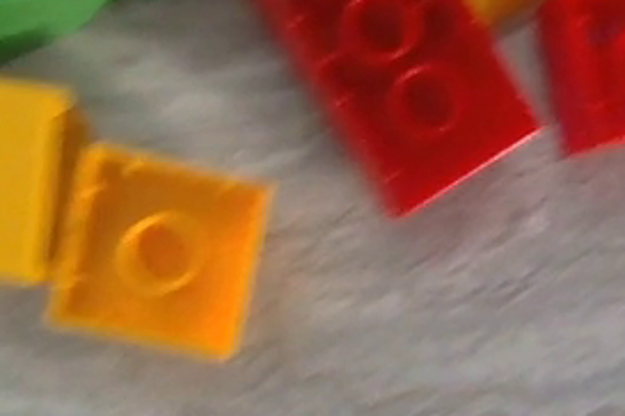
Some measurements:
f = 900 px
(1) How far does the yellow lego at pixel [163, 234] lie from the point of view of this shot in inches? Roughly is fine. Number only.
Solution: 6
(2) Can the hand, opened 3 inches, get around the yellow lego at pixel [163, 234]? (yes/no)
Solution: Yes
